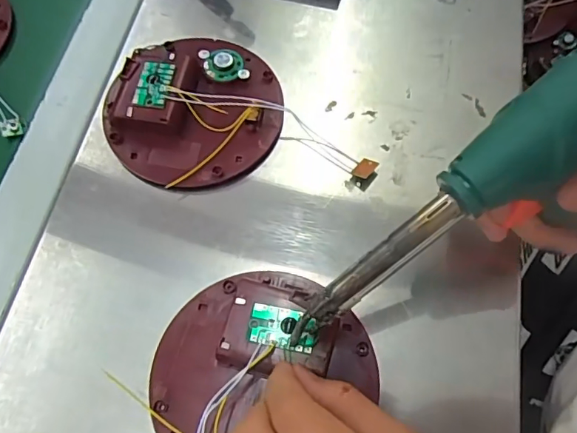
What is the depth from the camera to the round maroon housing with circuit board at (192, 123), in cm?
32.6
